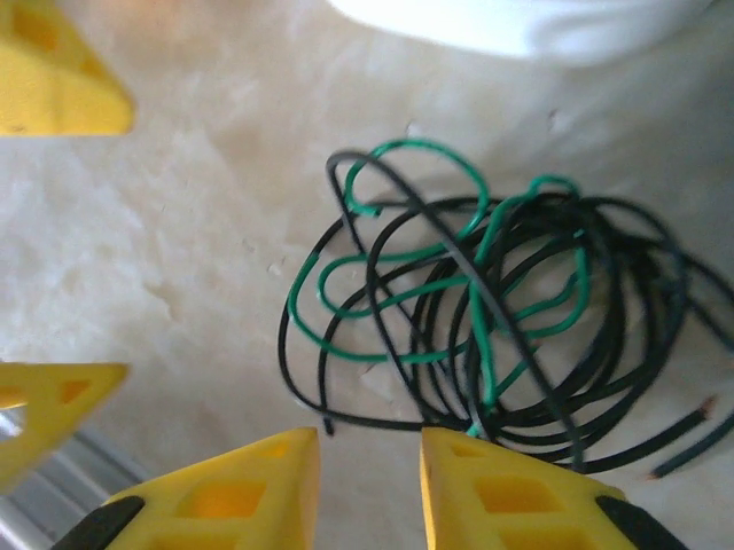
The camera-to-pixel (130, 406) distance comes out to 22.3 centimetres.
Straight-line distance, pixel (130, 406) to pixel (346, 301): 12.9 centimetres.
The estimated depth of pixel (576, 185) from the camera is 15.4 centimetres.
